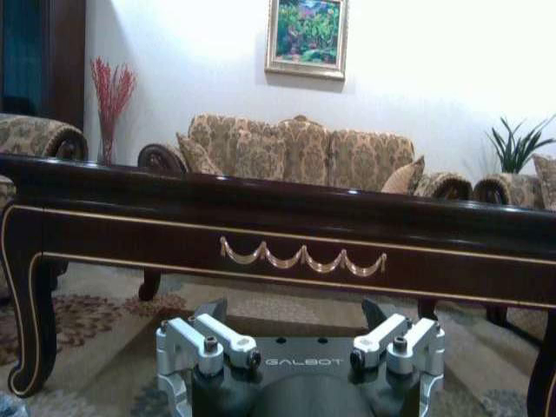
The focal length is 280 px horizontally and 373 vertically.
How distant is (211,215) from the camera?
30.22 inches

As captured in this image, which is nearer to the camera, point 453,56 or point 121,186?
point 121,186

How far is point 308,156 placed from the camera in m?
2.484

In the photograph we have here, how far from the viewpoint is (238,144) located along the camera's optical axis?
7.746 ft

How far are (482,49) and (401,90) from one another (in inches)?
32.13

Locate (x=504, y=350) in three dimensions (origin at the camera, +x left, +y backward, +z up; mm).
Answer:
(-1046, -1316, -485)

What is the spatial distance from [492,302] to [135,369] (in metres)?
1.100

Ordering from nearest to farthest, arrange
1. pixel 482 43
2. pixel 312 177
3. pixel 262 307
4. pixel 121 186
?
pixel 121 186 → pixel 262 307 → pixel 312 177 → pixel 482 43

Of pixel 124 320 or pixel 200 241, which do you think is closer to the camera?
pixel 200 241

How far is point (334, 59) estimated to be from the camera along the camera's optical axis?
8.963 ft

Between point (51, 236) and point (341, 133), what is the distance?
2192 mm

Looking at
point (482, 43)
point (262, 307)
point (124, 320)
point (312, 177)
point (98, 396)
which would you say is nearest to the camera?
point (98, 396)

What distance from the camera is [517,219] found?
74.0 centimetres

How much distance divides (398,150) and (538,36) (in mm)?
1663

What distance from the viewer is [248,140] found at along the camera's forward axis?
2.366 metres

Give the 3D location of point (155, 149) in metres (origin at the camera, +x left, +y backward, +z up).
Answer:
(0.844, -1.887, 0.318)

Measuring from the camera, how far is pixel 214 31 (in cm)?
273.5

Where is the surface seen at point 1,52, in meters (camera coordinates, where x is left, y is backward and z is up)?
(2.415, -2.428, 1.034)

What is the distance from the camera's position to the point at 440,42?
2.711 metres

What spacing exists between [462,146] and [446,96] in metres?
0.399

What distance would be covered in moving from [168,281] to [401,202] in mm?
1487

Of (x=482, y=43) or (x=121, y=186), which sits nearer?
(x=121, y=186)

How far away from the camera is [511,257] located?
2.502ft
